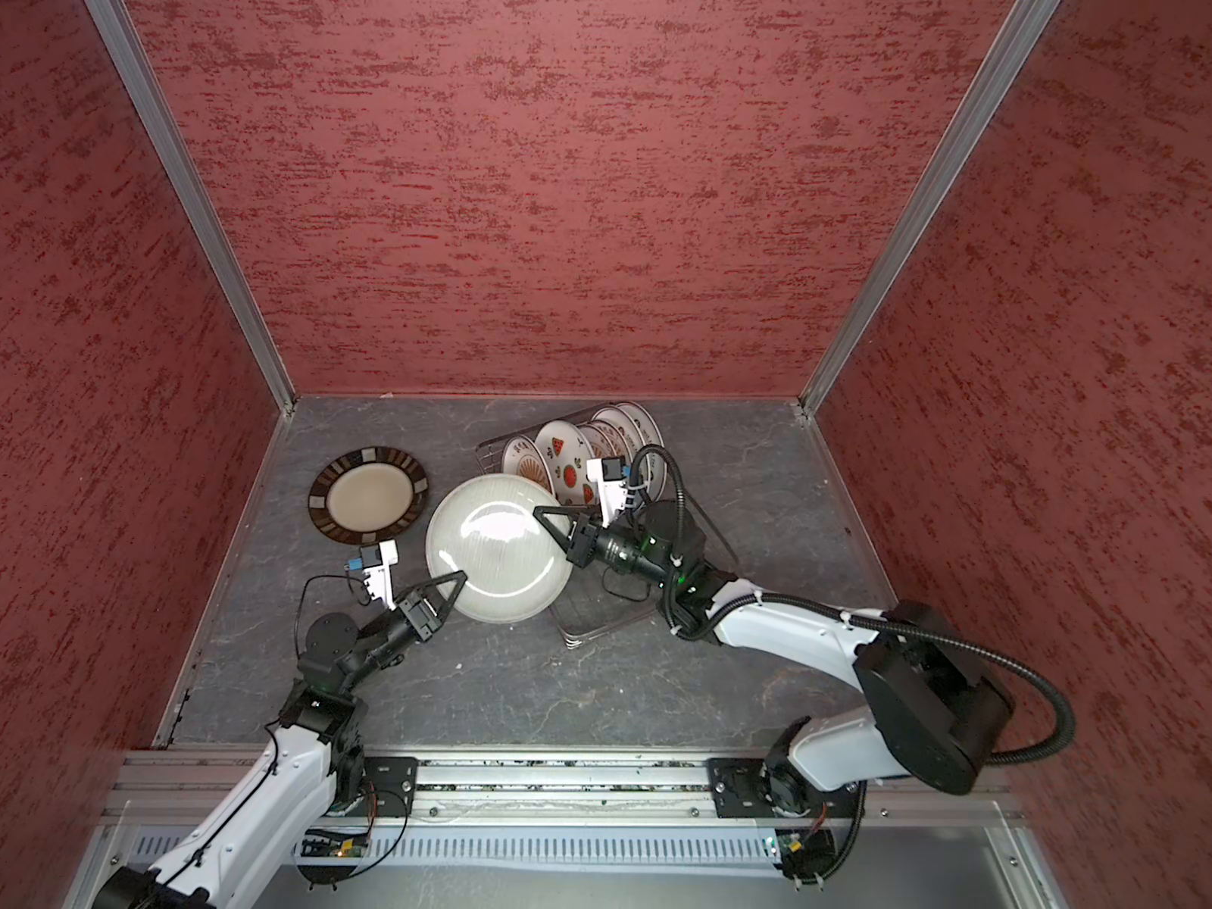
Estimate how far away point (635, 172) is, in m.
0.890
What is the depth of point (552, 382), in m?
1.257
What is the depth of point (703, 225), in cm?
96.2
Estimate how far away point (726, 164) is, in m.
0.882
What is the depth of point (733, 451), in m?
1.166
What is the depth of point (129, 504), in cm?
77.9
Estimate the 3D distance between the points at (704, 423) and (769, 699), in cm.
57.5
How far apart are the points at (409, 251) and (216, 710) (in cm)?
81.1
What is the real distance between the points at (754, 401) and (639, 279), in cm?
42.9
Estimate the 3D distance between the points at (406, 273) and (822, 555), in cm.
93.1
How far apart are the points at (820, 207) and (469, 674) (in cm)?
97.9
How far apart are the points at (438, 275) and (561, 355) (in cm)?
31.4
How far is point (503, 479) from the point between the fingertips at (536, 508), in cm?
6.4
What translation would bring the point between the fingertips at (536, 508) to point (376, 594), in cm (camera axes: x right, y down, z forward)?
-21.1, 10.6, -5.8
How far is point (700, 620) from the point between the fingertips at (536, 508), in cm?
26.2
